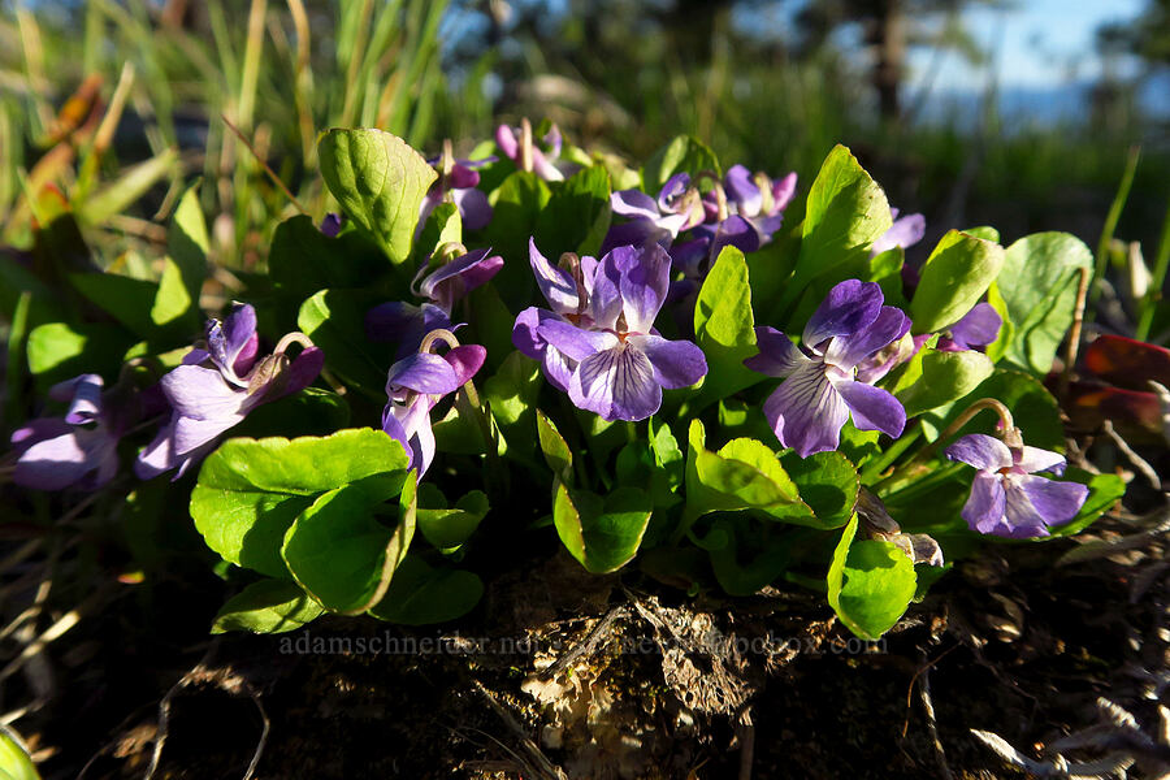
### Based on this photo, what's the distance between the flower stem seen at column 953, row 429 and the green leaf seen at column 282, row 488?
I get 3.0 inches.

